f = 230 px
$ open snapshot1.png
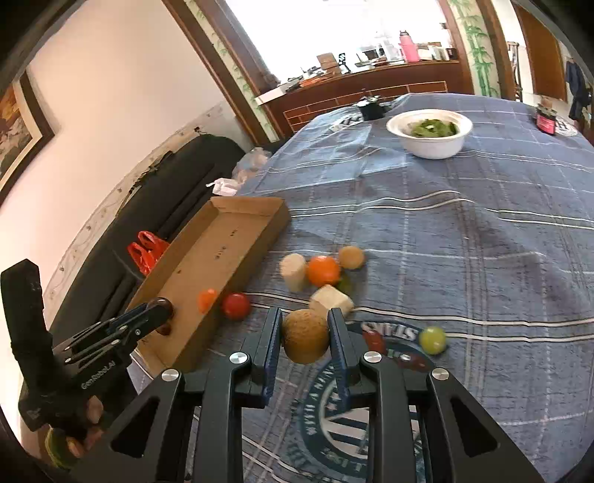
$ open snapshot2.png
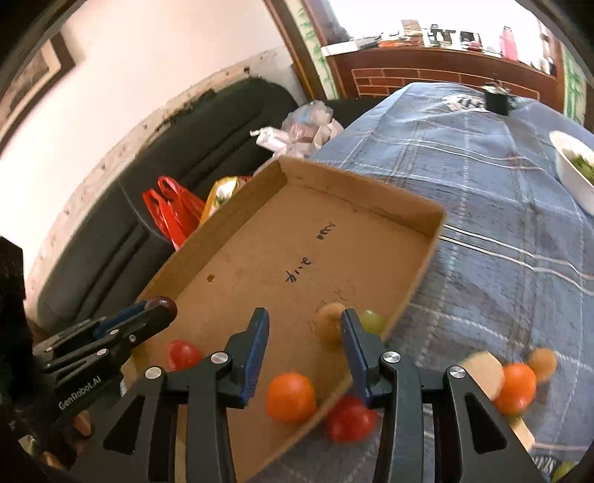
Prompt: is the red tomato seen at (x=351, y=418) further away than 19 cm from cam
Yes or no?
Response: no

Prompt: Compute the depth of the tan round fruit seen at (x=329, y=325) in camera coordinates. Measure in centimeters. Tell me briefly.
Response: Close to 14.7 cm.

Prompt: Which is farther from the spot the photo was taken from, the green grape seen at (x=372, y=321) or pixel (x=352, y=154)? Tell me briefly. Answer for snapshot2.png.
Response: pixel (x=352, y=154)

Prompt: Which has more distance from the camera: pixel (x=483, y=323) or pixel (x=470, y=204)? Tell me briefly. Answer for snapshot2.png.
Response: Pixel (x=470, y=204), I'd say.

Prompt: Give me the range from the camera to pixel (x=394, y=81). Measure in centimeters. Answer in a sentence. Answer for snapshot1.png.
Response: It's about 81.5 cm away.

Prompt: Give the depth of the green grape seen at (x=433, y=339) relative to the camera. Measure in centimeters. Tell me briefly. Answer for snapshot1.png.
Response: Approximately 14.6 cm.

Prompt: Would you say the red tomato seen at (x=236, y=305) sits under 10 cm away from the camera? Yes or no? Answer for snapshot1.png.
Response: no

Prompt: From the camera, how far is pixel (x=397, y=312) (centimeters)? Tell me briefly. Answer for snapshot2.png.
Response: Estimated at 12.6 cm.

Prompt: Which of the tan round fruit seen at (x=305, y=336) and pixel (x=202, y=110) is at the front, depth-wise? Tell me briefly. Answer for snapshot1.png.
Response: Should be the tan round fruit seen at (x=305, y=336).

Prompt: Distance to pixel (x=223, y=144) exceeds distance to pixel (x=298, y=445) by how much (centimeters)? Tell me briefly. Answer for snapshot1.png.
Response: Just about 118.7 cm.

